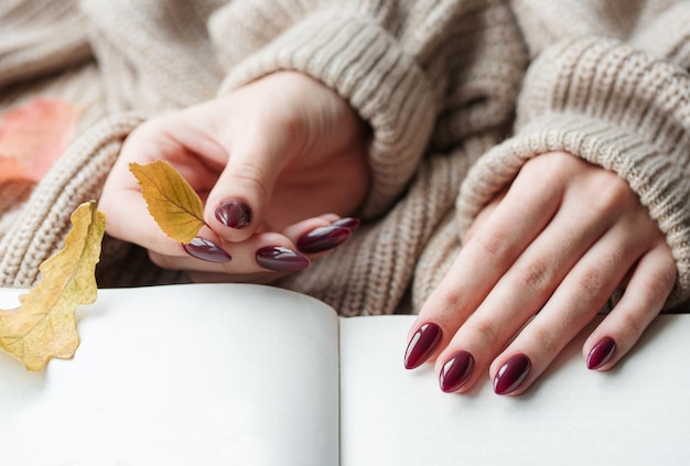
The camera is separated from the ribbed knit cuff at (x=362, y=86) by 48.4 centimetres.
